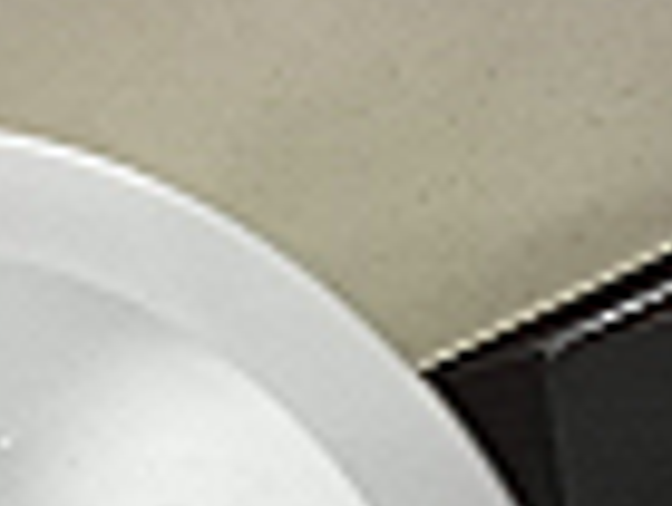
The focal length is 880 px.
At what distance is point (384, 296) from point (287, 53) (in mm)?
361

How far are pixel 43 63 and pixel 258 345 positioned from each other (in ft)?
4.210

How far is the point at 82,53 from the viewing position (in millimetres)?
1290

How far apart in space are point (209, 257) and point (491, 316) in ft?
2.465

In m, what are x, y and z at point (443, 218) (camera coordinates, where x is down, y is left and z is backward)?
(-0.035, -0.114, -0.942)

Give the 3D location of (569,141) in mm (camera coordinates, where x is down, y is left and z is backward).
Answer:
(-111, -234, -892)

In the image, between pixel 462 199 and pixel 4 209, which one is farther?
pixel 462 199

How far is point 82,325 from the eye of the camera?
16.2 centimetres

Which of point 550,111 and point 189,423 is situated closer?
point 189,423

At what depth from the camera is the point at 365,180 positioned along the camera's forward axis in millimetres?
1014

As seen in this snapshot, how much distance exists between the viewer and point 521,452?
48.3 centimetres

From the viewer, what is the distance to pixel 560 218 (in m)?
0.868

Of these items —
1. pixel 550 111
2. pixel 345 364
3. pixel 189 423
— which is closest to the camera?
pixel 345 364

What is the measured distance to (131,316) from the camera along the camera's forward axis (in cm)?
15.8

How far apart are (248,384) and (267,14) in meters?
1.051

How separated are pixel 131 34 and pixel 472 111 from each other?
21.35 inches

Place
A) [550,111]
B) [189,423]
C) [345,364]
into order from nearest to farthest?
[345,364], [189,423], [550,111]

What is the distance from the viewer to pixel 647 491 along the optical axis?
1.417 feet

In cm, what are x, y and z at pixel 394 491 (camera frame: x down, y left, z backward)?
(3.8, -0.9, -13.8)

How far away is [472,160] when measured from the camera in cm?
94.8

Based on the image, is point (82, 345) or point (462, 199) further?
point (462, 199)

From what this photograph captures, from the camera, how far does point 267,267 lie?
0.139 metres

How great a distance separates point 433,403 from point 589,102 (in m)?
0.815
